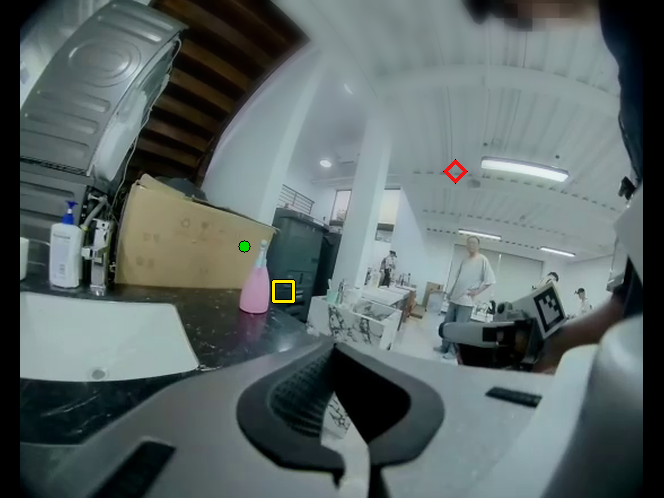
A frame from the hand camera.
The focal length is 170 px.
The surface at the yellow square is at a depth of 1.19 meters.
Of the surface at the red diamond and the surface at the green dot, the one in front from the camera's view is the surface at the green dot.
